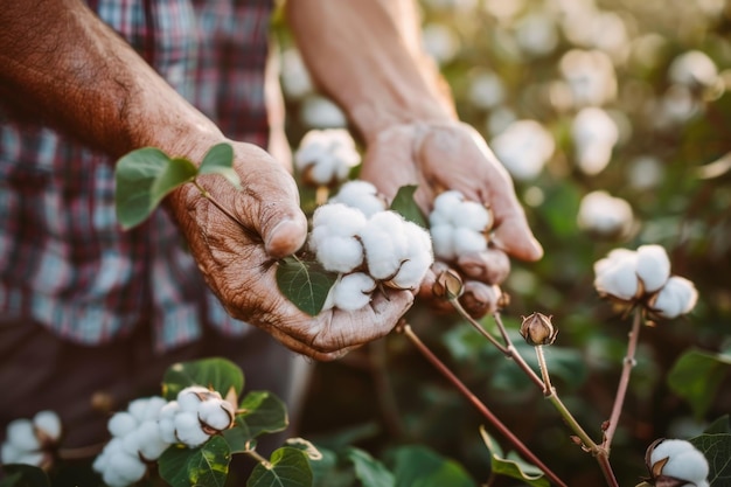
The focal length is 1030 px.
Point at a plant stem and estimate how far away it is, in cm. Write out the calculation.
Position in the image: (622, 381)
Endpoints: (607, 456), (640, 310)
Apparent size = √((640 - 607)² + (456 - 310)²) = 150 px
Real size ≈ 9.4 cm
Depth = focal length × real size / apparent size = 1030 × 9.4 / 150 = 64.5 cm
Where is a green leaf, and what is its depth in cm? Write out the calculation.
Position in the image: (203, 376)
Endpoints: (162, 380), (243, 374)
Apparent size = √((243 - 162)² + (380 - 374)²) = 81 px
Real size ≈ 5.3 cm
Depth = focal length × real size / apparent size = 1030 × 5.3 / 81 = 67.4 cm
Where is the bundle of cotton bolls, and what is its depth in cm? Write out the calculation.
Position in the image: (367, 247)
Endpoints: (318, 208), (417, 286)
Apparent size = √((417 - 318)² + (286 - 208)²) = 126 px
Real size ≈ 7.1 cm
Depth = focal length × real size / apparent size = 1030 × 7.1 / 126 = 58.0 cm
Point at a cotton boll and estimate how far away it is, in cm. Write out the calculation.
Position in the image: (384, 244)
Endpoints: (382, 278), (385, 211)
Apparent size = √((385 - 382)² + (278 - 211)²) = 67 px
Real size ≈ 3.7 cm
Depth = focal length × real size / apparent size = 1030 × 3.7 / 67 = 56.9 cm
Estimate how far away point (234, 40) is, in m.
0.847
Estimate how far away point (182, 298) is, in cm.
83.9
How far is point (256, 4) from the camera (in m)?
0.848
